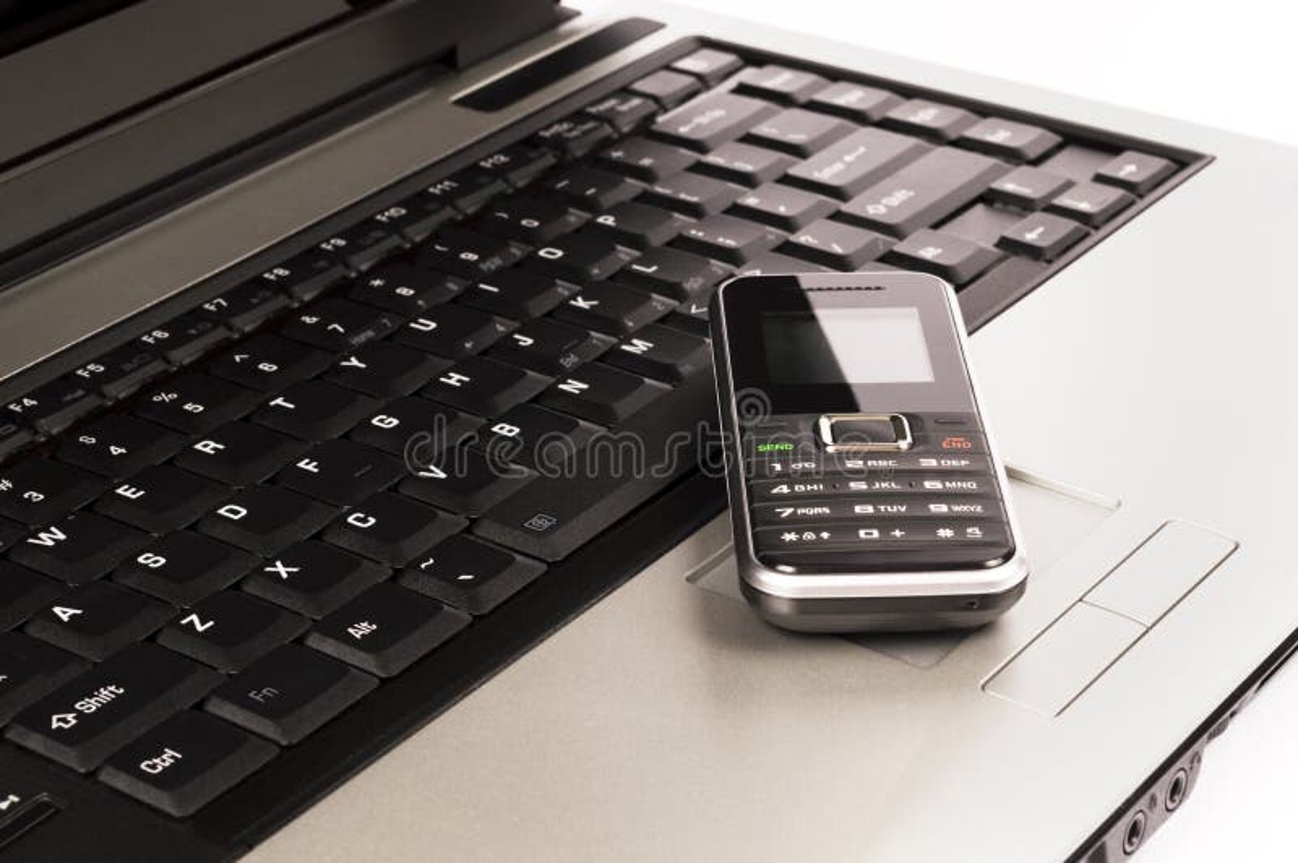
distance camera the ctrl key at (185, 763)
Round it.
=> about 39 cm
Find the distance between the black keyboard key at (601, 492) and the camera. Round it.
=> about 45 cm
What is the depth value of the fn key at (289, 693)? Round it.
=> about 40 cm
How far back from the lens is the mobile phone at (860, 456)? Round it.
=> about 44 cm
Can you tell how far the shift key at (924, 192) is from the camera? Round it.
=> about 53 cm
